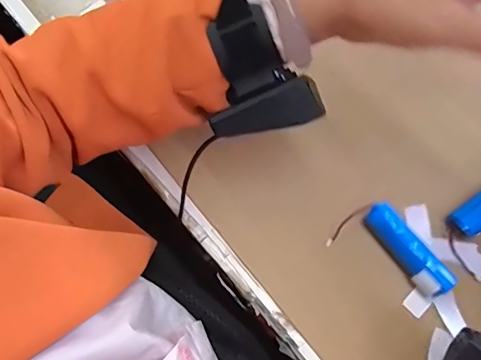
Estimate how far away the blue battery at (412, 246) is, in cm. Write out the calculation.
Endpoints: (370, 207), (446, 293)
True span ~ 8.3 cm
Span in pixels = sqrt((446 - 370)**2 + (293 - 207)**2) = 115 px
Focal length ~ 460 px
Distance from the camera = focal length * true span / span in pixels = 460 * 8.3 / 115 = 33.2 cm
